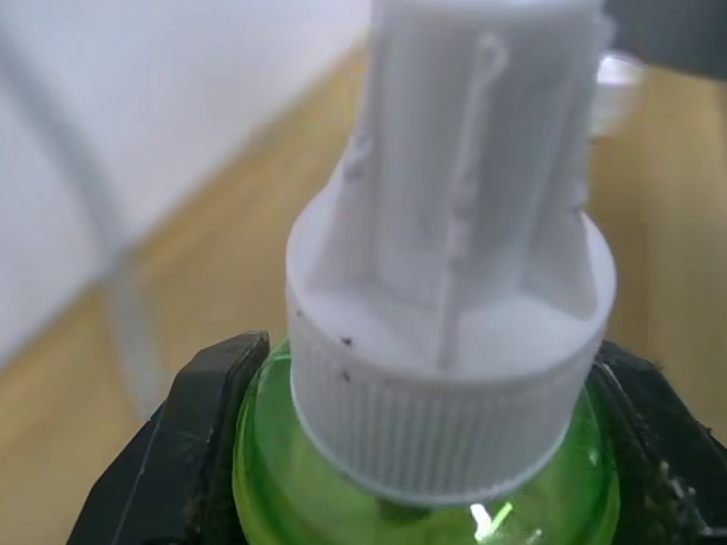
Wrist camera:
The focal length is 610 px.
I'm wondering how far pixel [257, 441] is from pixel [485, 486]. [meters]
0.024
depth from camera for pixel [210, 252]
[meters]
0.285
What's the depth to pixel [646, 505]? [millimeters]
63
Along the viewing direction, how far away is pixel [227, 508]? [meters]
0.064
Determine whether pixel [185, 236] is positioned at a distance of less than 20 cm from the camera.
no
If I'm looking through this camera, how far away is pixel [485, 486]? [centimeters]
5.9
